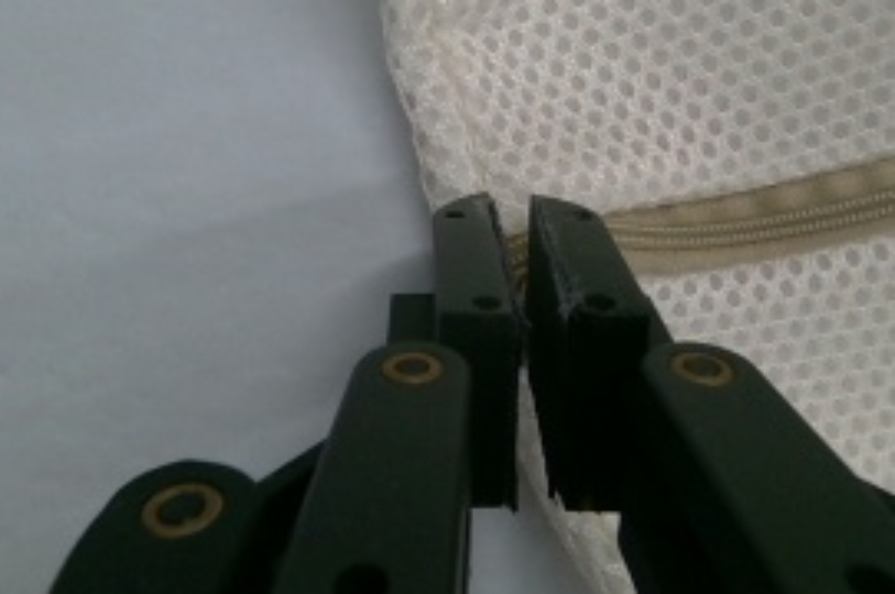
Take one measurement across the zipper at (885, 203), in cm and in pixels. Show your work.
Physical size ~ 1.5 cm
Opposite edges: (875, 160), (892, 227)
Apparent size = sqrt((892 - 875)**2 + (227 - 160)**2) = 69 px
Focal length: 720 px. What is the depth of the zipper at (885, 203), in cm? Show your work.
Depth = focal length * physical size / apparent size = 720 * 1.5 / 69 = 15.7 cm
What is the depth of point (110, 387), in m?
0.12
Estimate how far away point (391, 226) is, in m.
0.14
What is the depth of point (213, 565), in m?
0.05
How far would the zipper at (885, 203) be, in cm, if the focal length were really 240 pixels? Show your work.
Depth = focal length * physical size / apparent size = 240 * 1.5 / 69 = 5.2 cm
